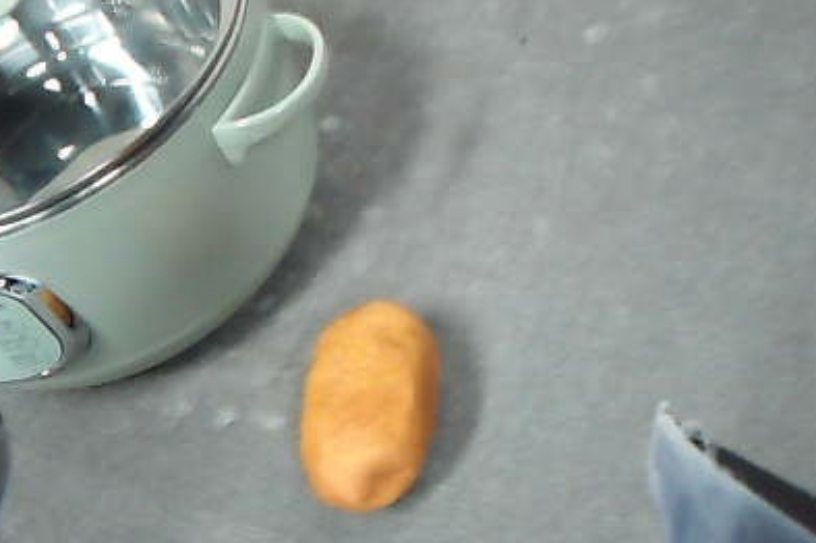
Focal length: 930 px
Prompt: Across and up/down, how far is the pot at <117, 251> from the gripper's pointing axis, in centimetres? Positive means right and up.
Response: [-10, -6]

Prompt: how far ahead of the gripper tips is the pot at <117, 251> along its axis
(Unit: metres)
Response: 0.24

